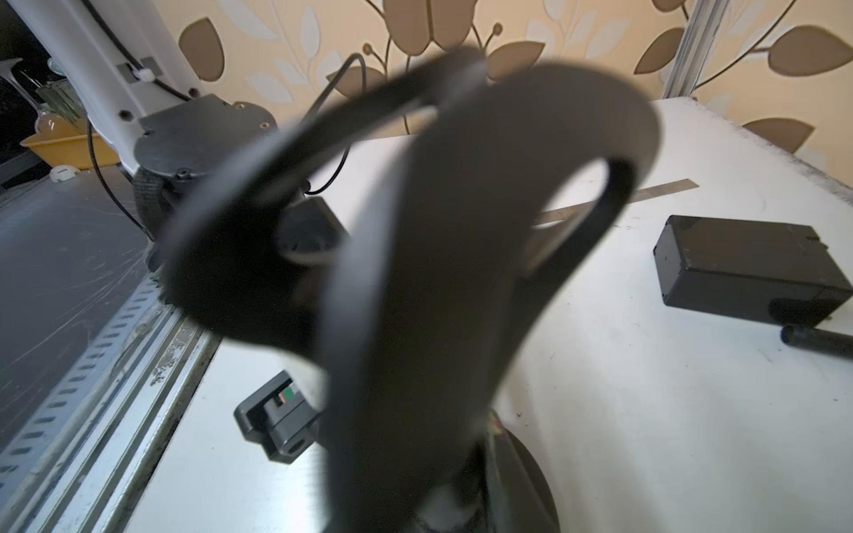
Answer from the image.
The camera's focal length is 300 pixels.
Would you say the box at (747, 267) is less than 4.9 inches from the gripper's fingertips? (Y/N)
N.

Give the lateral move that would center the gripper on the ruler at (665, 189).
11 inches right.

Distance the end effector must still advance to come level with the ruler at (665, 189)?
12 inches.

